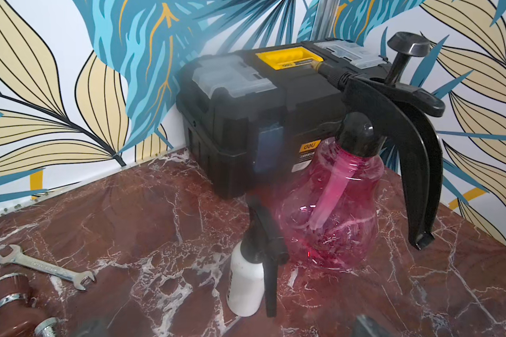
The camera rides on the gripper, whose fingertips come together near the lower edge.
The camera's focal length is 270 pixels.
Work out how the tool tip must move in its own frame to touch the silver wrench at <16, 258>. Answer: left: 304 mm; down: 182 mm; forward: 229 mm
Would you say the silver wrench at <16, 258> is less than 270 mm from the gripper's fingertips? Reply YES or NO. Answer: NO
